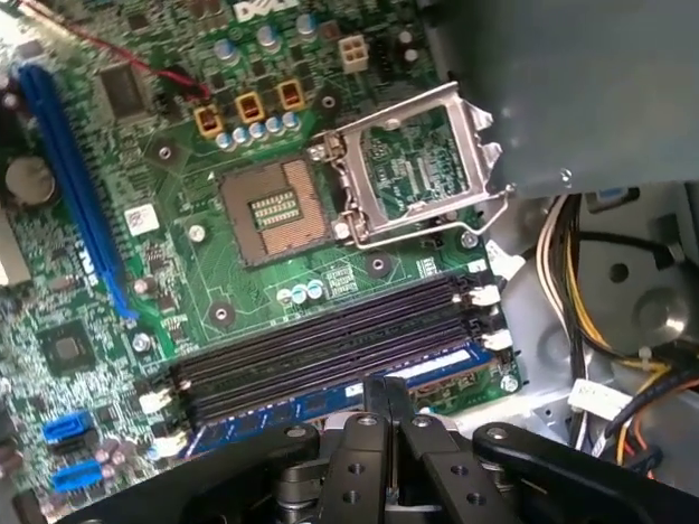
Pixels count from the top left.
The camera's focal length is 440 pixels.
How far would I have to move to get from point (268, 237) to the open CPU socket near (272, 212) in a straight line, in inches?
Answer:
Looks like 0.5 in.
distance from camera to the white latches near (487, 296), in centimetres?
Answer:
I'd estimate 18.8 cm.
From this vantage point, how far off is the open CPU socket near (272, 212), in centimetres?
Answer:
The camera is 19.9 cm from the open CPU socket near (272, 212).
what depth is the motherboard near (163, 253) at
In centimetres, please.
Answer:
It's about 19.9 cm away.
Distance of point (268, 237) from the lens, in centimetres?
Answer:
19.8 cm, roughly.
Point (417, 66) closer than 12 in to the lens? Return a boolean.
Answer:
True
